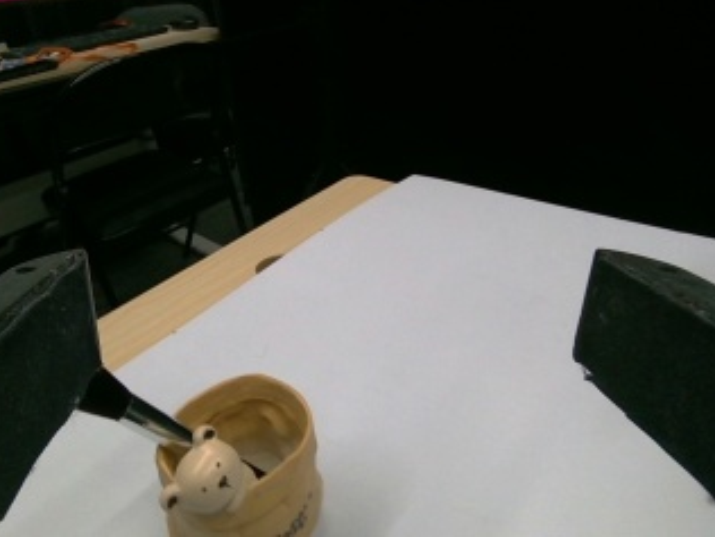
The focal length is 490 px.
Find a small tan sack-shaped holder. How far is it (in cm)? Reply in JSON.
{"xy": [247, 418], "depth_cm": 27.8}
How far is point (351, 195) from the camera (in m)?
0.665
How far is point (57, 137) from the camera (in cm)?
97.1
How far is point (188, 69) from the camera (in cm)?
111.0
